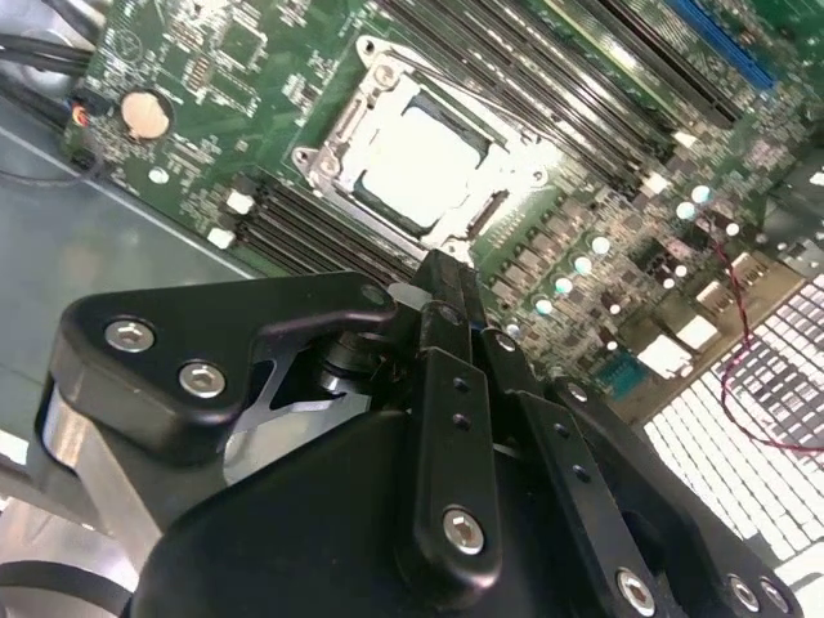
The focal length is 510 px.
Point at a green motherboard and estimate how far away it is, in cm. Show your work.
Pixel: (576, 147)
Opposite edges: (140, 199), (769, 199)
Span in pixels = 769 - 140 = 629 px
Actual span: about 30.6 cm
Distance = focal length * actual span / span in pixels = 510 * 30.6 / 629 = 24.8 cm
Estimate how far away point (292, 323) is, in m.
0.091
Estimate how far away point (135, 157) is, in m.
0.239
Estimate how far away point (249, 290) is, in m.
0.092
